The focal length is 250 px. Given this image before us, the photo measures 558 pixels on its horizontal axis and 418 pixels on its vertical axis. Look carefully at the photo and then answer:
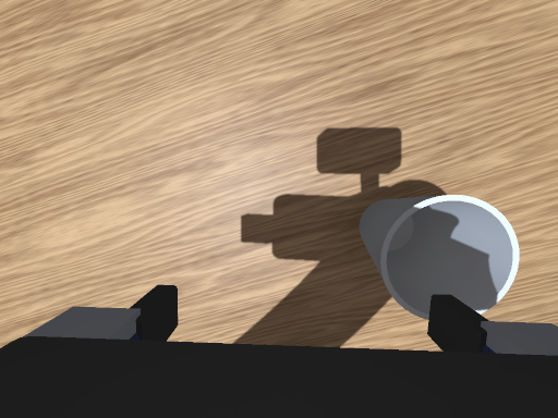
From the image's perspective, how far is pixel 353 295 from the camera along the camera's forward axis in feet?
0.748

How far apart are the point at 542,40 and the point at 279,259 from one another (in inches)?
10.54

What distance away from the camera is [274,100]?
0.698ft

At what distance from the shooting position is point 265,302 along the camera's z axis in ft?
0.772

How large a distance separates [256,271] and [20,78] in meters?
0.275

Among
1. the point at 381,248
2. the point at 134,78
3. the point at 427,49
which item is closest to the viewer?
the point at 381,248

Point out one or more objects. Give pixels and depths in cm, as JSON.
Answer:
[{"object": "cup", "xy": [441, 250], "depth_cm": 17.5}]

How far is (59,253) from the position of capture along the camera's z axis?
0.246 meters

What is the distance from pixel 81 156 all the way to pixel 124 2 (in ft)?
0.449

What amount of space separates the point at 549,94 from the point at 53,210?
0.437m

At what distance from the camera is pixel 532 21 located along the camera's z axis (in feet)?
0.627

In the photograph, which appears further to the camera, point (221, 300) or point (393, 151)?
point (221, 300)

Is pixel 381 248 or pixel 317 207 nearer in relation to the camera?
pixel 381 248

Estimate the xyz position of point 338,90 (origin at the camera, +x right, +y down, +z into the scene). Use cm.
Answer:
(4.9, -9.7, 20.8)

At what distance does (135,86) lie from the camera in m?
0.220

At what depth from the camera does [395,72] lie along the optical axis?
20.3cm

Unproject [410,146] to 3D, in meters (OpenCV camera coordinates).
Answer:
(0.109, -0.052, 0.209)

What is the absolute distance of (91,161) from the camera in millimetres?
232
